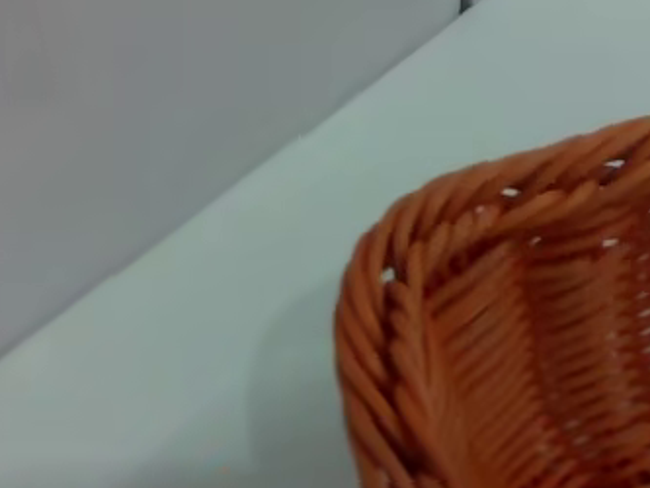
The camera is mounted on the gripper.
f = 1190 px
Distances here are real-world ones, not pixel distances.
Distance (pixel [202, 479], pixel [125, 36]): 0.106 meters.
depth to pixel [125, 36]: 0.263 meters.
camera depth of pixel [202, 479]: 0.288 meters.
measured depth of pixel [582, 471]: 0.264 meters.
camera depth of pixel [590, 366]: 0.254 meters.
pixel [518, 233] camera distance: 0.226 meters.
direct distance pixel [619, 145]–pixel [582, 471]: 0.079 meters.
